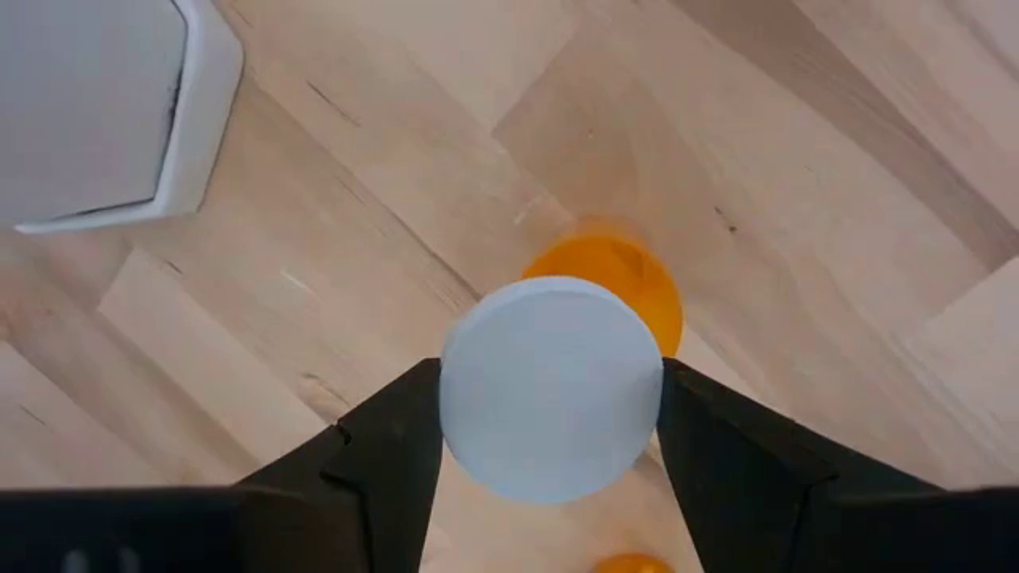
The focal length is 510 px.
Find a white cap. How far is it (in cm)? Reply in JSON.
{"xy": [550, 381], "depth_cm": 9.9}
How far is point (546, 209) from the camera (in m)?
0.185
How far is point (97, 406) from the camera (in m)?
0.246
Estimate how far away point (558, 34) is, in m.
0.170
